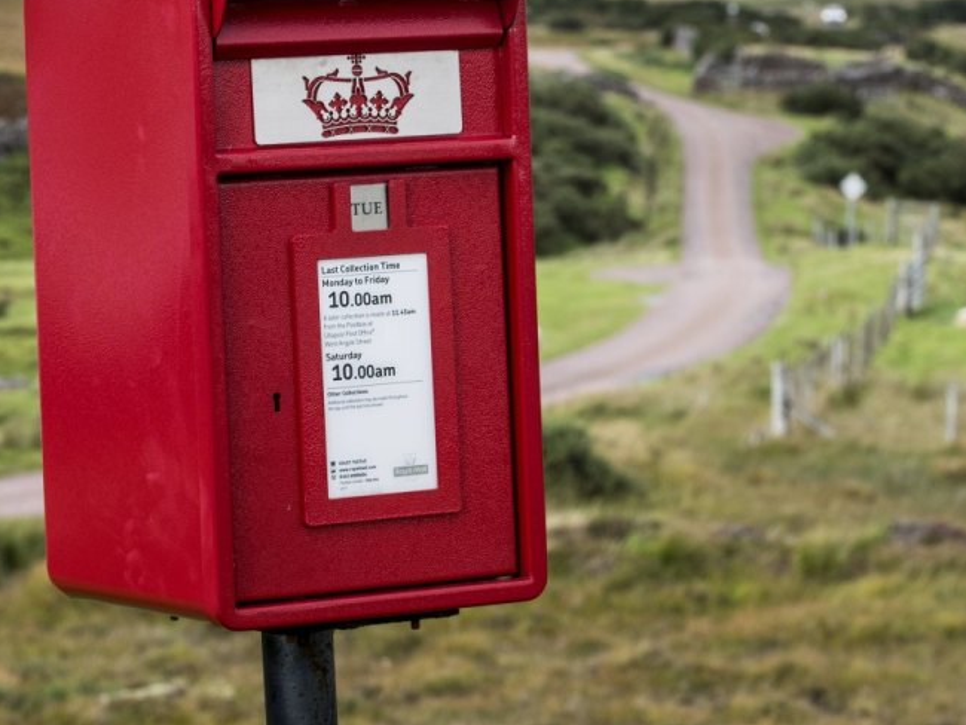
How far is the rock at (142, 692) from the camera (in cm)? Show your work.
Edges: (98, 698), (186, 687)
Real size: about 36.4 cm
Size in pixels = sqrt((186 - 98)^2 + (698 - 687)^2) = 89 px
Focal length: about 2100 px
Distance = focal length * real size / size in pixels = 2100 * 36.4 / 89 = 858.9 cm
